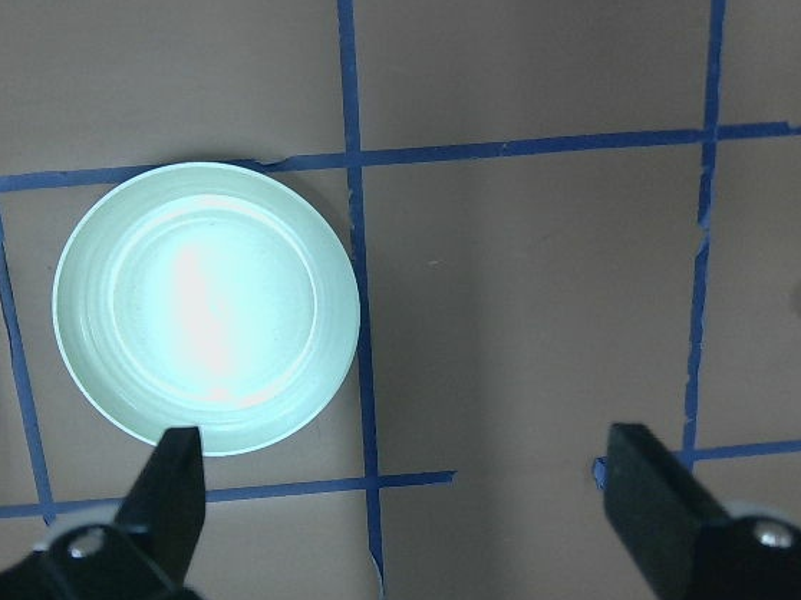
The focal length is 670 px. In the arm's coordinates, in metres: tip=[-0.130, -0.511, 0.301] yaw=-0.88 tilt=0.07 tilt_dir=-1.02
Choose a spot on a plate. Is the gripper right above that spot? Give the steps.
Plate: pixel (207, 297)
Going straight down, the gripper lands at: (353, 243)
Offset right in the picture ≈ -0.098 m
Offset up in the picture ≈ -0.033 m
Picture right, in the arm's axes = (cos(yaw), sin(yaw)) = (cos(-0.88), sin(-0.88)) = (0.637, -0.771)
Picture up, in the arm's axes = (-sin(yaw), cos(yaw)) = (0.771, 0.637)
Move = offset right * picture right + offset up * picture up = -0.098 * (0.637, -0.771) + (-0.033) * (0.771, 0.637) = (-0.088, 0.055) m
Target = tip + move = (-0.130, -0.511) + (-0.088, 0.055) = (-0.218, -0.456) m
Distance to move = sqrt((-0.088)^2 + 0.055^2) = 0.104 m
Lined up (within 0.02 m)? 0.104 >= 0.02, so no
